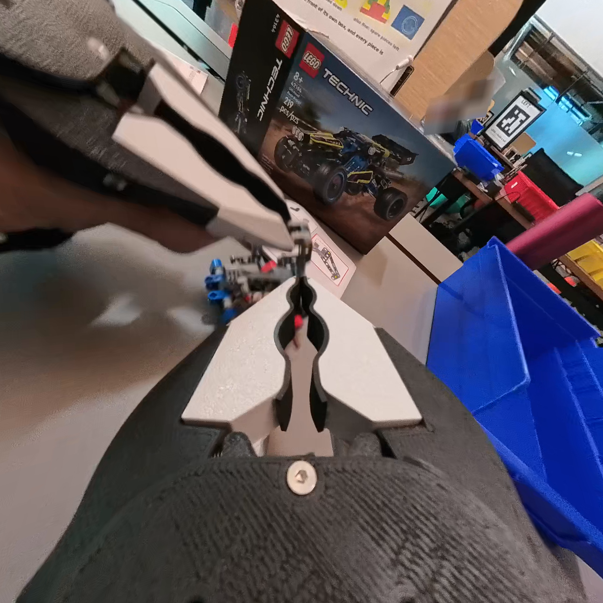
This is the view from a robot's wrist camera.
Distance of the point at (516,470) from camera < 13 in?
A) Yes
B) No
A) Yes
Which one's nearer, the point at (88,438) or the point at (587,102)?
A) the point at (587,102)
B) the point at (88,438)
B) the point at (88,438)
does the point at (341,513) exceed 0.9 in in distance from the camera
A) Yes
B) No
A) Yes
